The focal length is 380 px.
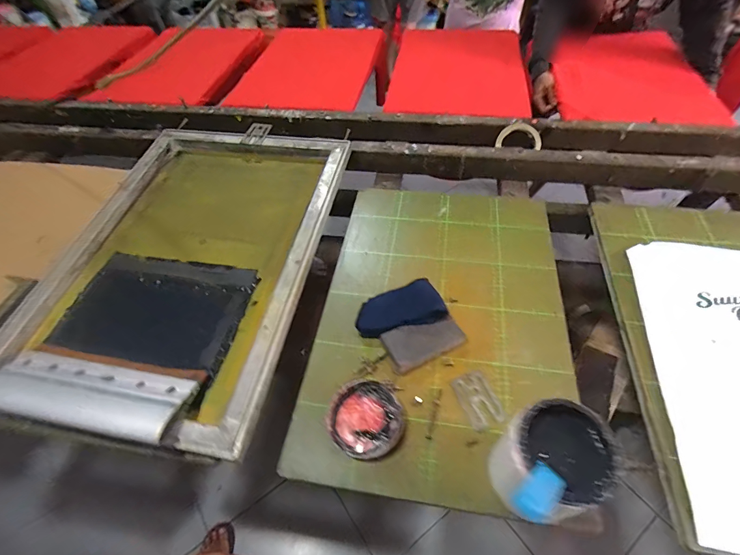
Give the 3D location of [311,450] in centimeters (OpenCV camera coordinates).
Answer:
(-7.8, 23.1, 50.5)

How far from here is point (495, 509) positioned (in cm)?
46.1

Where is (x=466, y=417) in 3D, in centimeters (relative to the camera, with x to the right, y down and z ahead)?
(13.6, 19.6, 52.9)

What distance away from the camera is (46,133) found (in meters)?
1.002

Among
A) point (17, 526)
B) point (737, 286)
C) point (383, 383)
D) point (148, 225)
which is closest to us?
point (383, 383)

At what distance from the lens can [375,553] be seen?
1.178 metres

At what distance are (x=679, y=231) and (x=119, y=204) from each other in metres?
1.101

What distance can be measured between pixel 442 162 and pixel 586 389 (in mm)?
911

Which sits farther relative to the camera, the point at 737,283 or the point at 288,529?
the point at 288,529

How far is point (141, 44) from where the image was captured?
56.03 inches

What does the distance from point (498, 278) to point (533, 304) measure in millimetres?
75

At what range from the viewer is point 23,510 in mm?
1253

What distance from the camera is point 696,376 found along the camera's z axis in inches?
21.30

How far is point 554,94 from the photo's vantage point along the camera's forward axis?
109.8 cm

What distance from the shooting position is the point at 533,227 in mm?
740

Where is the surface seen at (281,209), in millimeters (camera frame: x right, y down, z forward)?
(-181, -140, 776)

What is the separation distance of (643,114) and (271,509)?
1636mm

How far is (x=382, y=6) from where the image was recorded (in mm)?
2369

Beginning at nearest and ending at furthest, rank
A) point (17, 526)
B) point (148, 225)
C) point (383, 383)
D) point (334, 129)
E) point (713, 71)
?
point (383, 383)
point (148, 225)
point (334, 129)
point (713, 71)
point (17, 526)

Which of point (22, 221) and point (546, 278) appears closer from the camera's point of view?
point (546, 278)

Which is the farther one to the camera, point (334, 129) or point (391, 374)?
point (334, 129)

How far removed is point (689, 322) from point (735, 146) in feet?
1.772

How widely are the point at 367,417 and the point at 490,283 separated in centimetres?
32.0
